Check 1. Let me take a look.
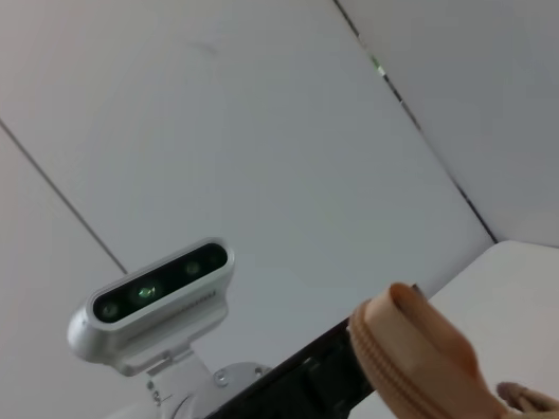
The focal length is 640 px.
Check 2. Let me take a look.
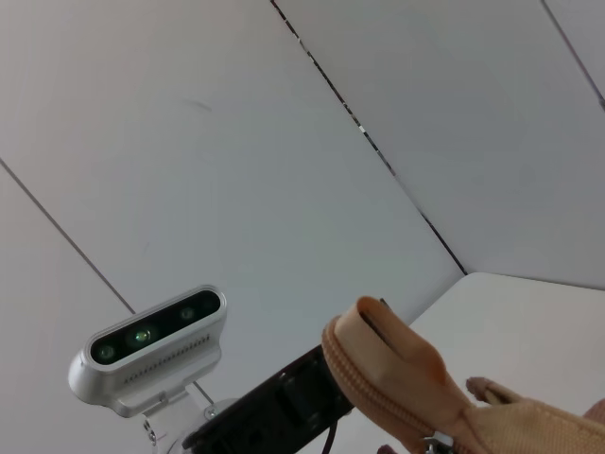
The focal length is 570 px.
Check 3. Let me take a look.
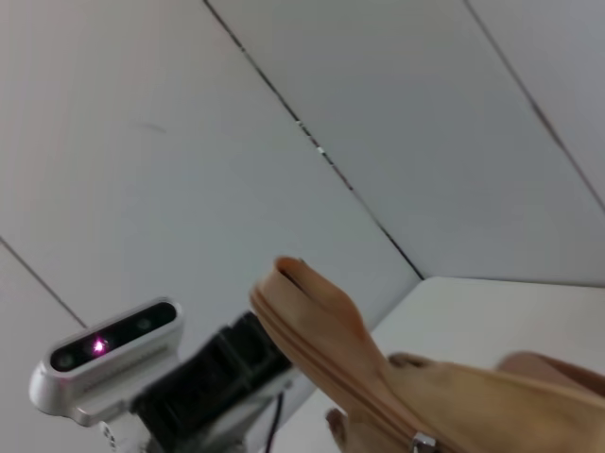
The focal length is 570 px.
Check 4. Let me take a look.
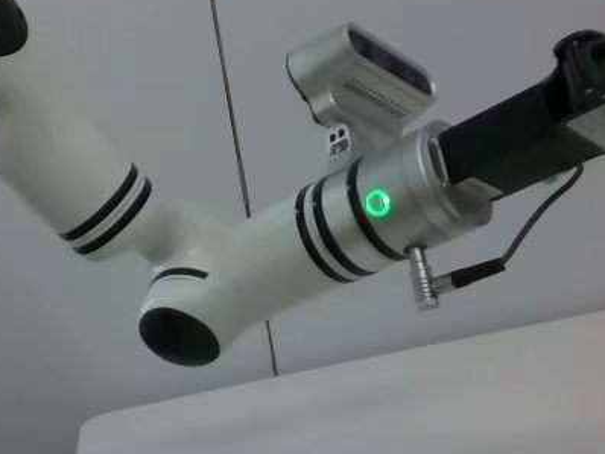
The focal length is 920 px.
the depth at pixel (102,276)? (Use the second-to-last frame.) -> 75.1cm
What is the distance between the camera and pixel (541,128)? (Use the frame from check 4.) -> 43.4cm
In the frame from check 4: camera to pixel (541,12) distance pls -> 93.5cm
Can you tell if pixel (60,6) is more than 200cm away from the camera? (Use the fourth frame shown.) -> no
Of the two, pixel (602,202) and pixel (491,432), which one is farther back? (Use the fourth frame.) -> pixel (602,202)
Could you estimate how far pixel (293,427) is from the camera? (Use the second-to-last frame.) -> 77.4cm
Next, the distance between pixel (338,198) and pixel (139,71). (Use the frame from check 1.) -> 29.1cm
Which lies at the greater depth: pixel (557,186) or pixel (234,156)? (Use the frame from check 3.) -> pixel (234,156)
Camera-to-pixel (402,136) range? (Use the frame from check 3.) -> 67.7cm
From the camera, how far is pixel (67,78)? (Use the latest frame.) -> 84.3cm
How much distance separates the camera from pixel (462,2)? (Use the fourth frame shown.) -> 91.6cm
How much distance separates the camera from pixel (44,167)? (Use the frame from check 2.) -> 71.6cm
